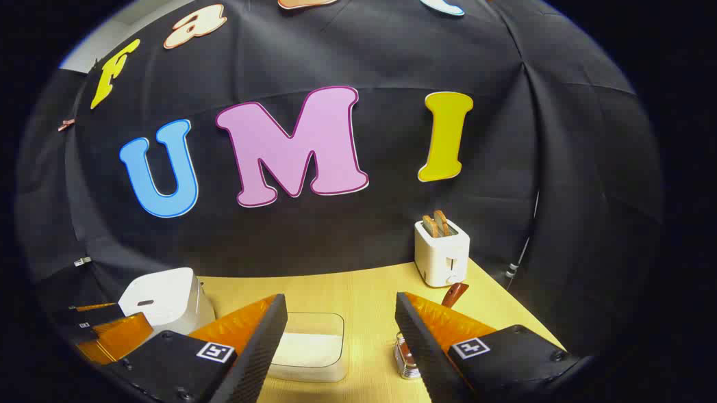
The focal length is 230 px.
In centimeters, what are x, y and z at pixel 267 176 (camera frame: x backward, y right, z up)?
(-51.0, -22.5, 7.3)

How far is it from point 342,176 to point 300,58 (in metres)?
0.354

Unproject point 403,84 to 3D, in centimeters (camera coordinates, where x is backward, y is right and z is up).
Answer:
(-48.3, 12.3, 33.7)

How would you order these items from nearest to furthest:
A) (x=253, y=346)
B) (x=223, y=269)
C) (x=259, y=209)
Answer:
(x=253, y=346) → (x=259, y=209) → (x=223, y=269)

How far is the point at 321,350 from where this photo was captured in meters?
0.359

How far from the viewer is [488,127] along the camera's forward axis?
584 mm

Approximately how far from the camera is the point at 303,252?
64.9 cm

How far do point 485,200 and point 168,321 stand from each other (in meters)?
0.915

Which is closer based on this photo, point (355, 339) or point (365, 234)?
point (355, 339)

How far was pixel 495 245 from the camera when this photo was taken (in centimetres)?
69.7

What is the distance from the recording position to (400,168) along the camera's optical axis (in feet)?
1.946

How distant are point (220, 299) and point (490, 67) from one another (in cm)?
123.8

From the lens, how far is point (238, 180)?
501 mm

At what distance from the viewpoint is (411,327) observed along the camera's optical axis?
0.105 m

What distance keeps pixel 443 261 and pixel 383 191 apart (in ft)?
0.907

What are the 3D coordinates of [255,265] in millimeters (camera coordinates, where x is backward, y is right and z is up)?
(-647, -340, -246)

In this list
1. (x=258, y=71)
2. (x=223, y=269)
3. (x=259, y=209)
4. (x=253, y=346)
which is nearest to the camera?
(x=253, y=346)

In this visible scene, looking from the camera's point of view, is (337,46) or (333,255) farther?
(333,255)

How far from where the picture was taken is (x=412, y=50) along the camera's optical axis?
0.443 meters

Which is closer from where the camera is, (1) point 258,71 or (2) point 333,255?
(1) point 258,71

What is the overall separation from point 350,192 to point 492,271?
675 millimetres

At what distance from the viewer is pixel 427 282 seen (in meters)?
0.581

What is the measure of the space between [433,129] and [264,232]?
1.913ft
